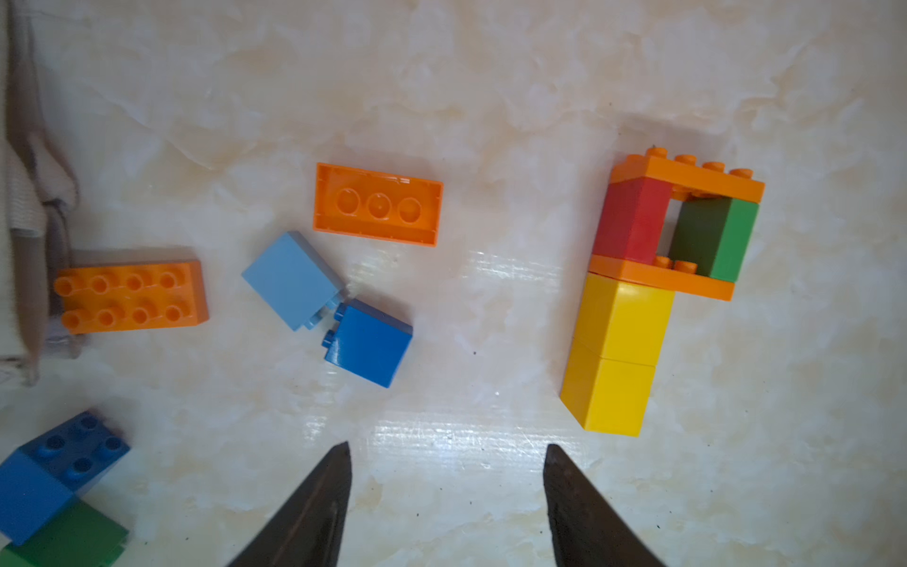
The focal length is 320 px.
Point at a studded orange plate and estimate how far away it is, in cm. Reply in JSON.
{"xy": [130, 296], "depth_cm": 16.4}
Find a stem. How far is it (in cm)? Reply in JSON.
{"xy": [615, 353], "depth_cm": 17.0}
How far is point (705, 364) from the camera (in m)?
0.21
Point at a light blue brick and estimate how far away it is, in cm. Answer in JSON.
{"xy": [292, 280], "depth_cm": 16.4}
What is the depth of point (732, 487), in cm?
22.1
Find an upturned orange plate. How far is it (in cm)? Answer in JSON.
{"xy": [378, 203], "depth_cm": 16.7}
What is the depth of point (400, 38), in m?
0.17
